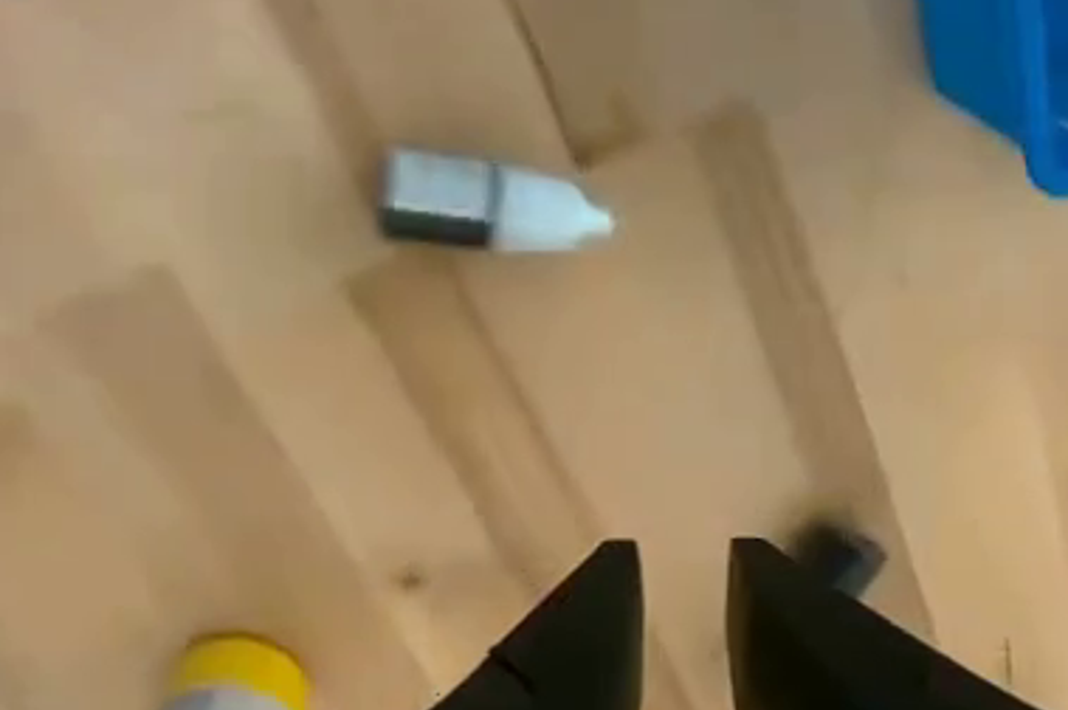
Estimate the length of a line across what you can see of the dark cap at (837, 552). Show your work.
True size ≈ 2.2 cm
Opposite edges: (806, 528), (873, 579)
Apparent size = √((873 − 806)² + (579 − 528)²) = 84 px
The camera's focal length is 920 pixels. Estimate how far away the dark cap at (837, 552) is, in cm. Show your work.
Distance = focal length × true size ÷ apparent size = 920 × 2.2 ÷ 84 = 24.1 cm
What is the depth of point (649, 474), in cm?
23.0
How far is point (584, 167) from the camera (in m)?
0.20
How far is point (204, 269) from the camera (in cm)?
19.5
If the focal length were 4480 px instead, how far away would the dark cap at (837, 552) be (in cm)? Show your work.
Distance = focal length × true size ÷ apparent size = 4480 × 2.2 ÷ 84 = 117.3 cm
